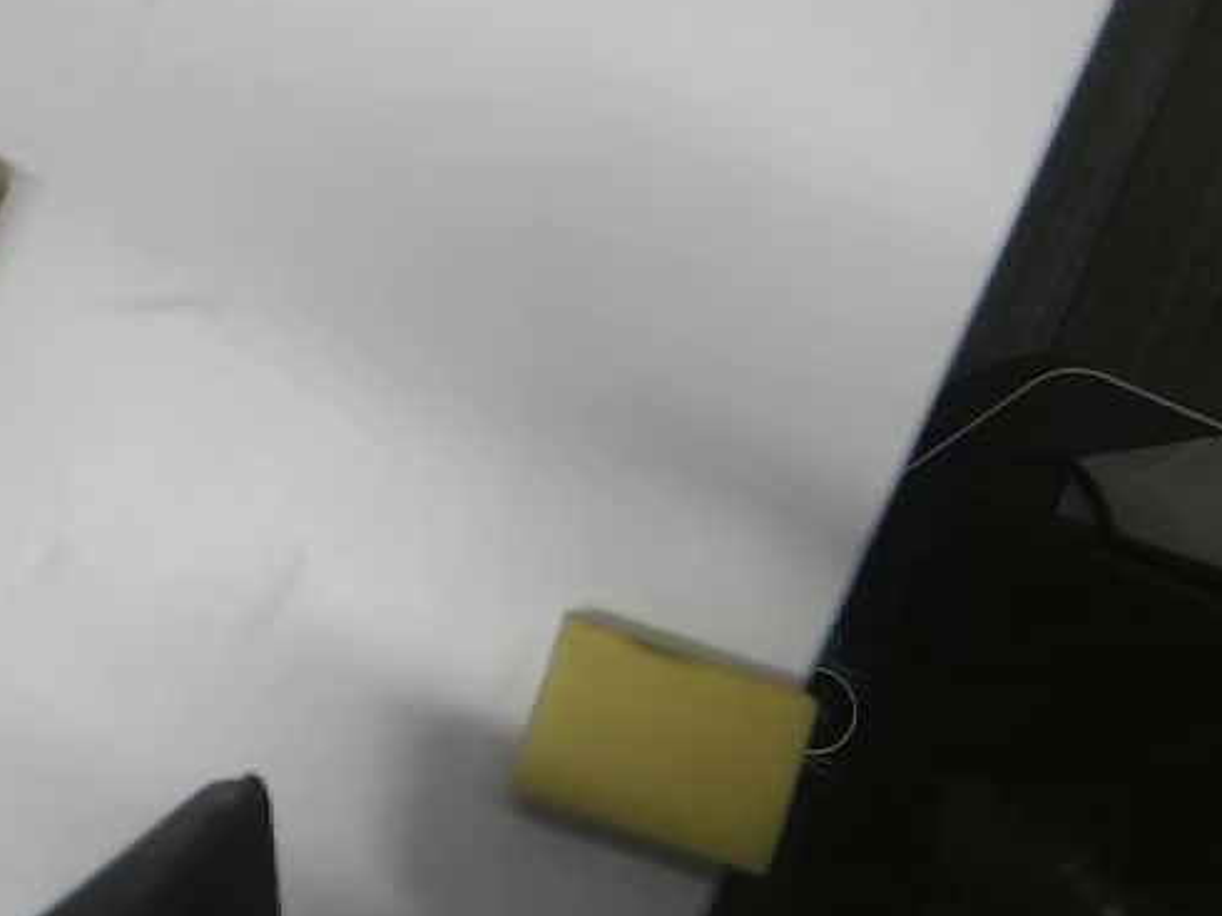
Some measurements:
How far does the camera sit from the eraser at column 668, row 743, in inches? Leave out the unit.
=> 5.6
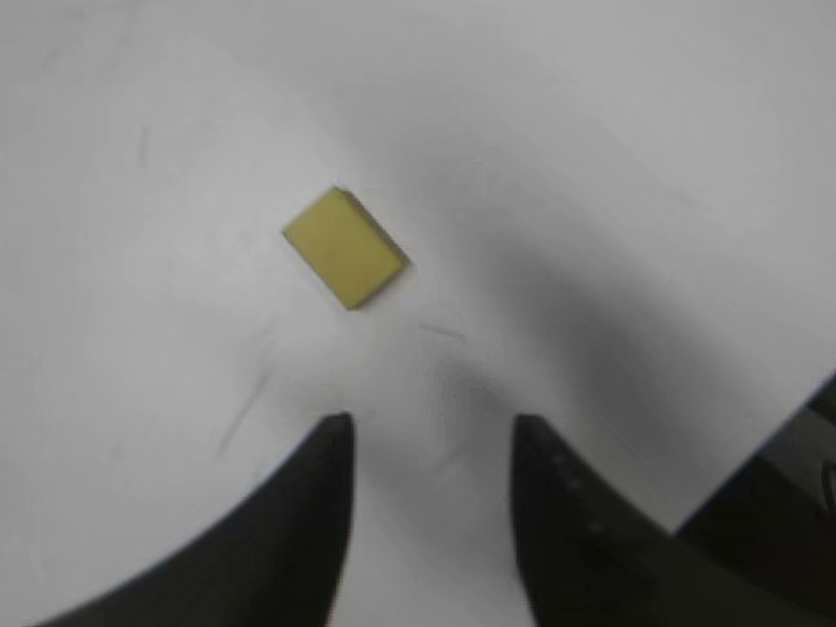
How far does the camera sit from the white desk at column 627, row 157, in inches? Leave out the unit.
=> 7.7
